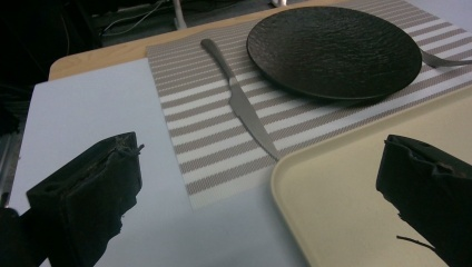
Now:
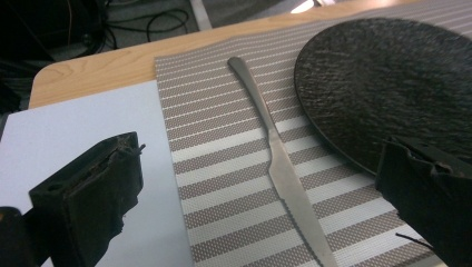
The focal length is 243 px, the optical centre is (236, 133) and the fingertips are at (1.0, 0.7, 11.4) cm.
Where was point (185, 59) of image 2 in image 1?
[169, 45]
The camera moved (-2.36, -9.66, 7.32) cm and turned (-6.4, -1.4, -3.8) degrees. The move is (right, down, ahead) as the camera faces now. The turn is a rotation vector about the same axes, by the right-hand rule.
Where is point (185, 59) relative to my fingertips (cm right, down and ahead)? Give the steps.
Match in image 1: (169, 45)
Lens distortion: small
Corrected for the turn = (169, 45) rotated by (6.4, 1.4, 3.8) degrees = (179, 9)
Shift in y = 9 - 59 = -50 px
Pixels from centre = 9 - 133 = -124 px
Depth = (focal length * move down - pixels from centre * move ahead) / shift = (243 * (-9.66) - (-124) * 7.32) / (-50) = (-2347.38 - (-907.68)) / (-50) = -1439.7 / (-50) = 28.8 cm
Right of the camera = (x - centre x) * depth / focal length = (185 - 236) * 28.8 / 243 = -6.0 cm
Down from the camera = (y - centre y) * depth / focal length = (59 - 133) * 28.8 / 243 = -8.8 cm
From the fingertips = (right, down, depth) - fingertips = (-6.0, -8.8, 28.8) - (1.0, 0.7, 11.4) = (-7.0, -9.5, 17.4) cm
If I closed now, would that point be between the fingertips? no
